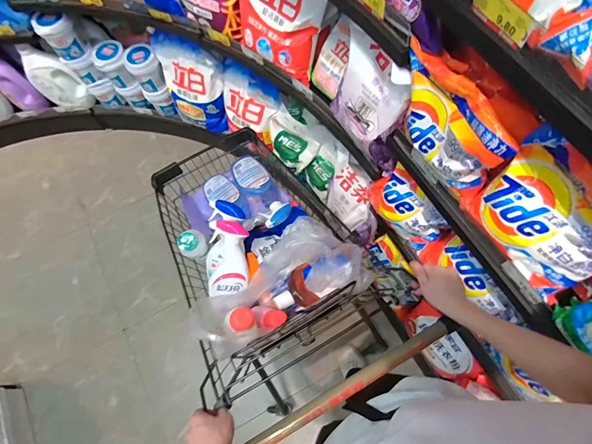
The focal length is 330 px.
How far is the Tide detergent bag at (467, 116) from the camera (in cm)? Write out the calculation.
Endpoints: (410, 41), (513, 159)
True span ≈ 28.5 cm
Span in the image = √((513 − 410)² + (159 − 41)²) = 157 px
Depth = focal length × true span ÷ span in the image = 330 × 28.5 ÷ 157 = 59.9 cm
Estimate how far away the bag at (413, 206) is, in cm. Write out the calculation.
Endpoints: (382, 177), (432, 240)
True span ≈ 22.6 cm
Span in the image = √((432 − 382)² + (240 − 177)²) = 80 px
Depth = focal length × true span ÷ span in the image = 330 × 22.6 ÷ 80 = 93.2 cm
